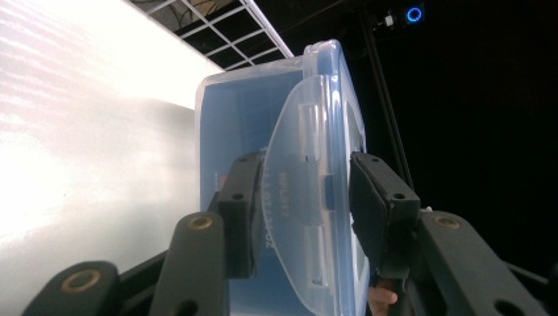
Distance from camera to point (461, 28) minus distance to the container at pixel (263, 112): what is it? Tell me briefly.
The difference in camera distance, point (461, 28) minus the container at pixel (263, 112), is 1.056 metres.

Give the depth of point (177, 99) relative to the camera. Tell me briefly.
Along the camera's viewing axis, point (177, 99) is 0.173 metres out.

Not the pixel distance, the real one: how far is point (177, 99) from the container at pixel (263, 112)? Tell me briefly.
Taking depth into account, point (177, 99) and the container at pixel (263, 112) are 0.079 metres apart.

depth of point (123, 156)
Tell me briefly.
Point (123, 156) lies at roughly 0.126 metres from the camera.

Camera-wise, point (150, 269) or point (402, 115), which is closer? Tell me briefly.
Depth-wise, of point (150, 269) and point (402, 115), the nearer is point (150, 269).

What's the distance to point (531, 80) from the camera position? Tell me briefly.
Point (531, 80) has a depth from the camera of 1.060 metres.

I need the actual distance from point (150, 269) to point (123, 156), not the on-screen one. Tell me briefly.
The segment joining point (150, 269) and point (123, 156) has a length of 0.077 metres.

